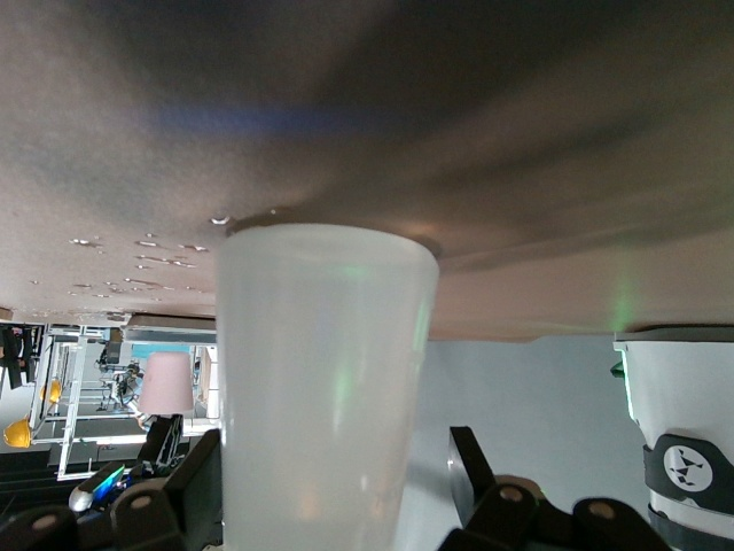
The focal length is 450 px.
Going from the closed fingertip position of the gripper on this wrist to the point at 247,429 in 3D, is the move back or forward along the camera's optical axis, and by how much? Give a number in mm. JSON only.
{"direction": "back", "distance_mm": 41}

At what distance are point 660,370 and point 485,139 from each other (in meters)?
0.430

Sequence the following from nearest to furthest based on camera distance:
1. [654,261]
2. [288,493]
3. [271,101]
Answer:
[271,101], [288,493], [654,261]

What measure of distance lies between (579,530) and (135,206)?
0.426 feet

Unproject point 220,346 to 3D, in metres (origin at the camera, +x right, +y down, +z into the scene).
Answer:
(-0.045, 0.021, 0.133)

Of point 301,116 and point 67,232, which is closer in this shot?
point 301,116

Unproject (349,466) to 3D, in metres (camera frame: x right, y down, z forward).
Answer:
(-0.006, 0.051, 0.119)

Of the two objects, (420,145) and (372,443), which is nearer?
(420,145)

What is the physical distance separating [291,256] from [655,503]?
463 millimetres

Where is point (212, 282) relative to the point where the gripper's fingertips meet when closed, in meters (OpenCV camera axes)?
(-0.075, -0.057, 0.080)

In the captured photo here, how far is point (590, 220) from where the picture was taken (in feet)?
0.346

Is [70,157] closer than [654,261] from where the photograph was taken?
Yes

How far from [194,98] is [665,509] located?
0.498m

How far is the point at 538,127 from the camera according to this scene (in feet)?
0.209

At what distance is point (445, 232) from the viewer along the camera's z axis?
0.122 metres

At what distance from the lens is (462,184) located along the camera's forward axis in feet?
0.289

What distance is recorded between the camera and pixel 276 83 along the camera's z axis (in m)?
0.057

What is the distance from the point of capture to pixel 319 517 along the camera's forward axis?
118mm

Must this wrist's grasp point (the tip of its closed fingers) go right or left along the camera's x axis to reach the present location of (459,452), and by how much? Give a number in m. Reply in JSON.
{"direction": "right", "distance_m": 0.038}

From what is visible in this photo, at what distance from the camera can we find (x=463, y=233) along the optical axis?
4.81 inches

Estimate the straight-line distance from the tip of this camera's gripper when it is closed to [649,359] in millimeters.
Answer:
370

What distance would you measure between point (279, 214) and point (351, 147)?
4.4cm

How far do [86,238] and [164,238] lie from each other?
0.030m

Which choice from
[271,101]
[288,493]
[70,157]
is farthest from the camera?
[288,493]

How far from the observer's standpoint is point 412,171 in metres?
0.084

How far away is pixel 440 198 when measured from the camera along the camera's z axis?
9.7 centimetres

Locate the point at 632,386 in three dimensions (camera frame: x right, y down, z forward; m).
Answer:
(0.269, 0.112, 0.451)
